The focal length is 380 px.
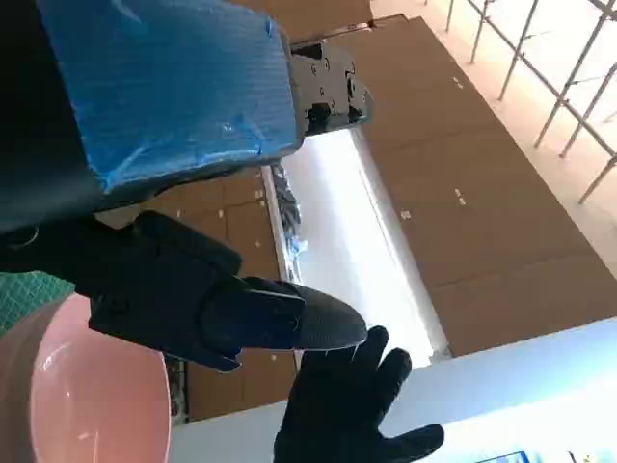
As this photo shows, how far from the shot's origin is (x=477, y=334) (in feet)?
4.958

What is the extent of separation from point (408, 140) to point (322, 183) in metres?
0.567

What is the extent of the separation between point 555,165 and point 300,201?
1539mm

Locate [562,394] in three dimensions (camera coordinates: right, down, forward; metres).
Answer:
(0.649, 0.407, 0.952)

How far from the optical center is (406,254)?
5.829 ft

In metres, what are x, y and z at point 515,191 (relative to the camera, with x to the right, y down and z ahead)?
(1.003, -0.204, 1.811)

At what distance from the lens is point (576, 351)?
100.9cm

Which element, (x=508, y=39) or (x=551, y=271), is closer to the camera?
(x=551, y=271)

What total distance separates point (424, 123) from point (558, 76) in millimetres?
1150

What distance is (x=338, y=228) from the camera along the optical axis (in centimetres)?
215.4

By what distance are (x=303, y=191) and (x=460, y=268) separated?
104.7 cm

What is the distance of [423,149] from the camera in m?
2.013

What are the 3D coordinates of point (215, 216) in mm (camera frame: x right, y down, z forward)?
(-490, -93, 2024)

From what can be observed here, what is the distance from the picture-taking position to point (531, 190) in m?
1.802

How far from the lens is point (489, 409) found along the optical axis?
3.124 ft

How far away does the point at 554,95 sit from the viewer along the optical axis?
2428 millimetres

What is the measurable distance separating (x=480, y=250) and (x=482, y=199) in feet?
0.923

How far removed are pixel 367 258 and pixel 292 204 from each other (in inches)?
21.35

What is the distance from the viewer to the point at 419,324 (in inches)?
69.22

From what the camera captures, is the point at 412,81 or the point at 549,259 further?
the point at 412,81
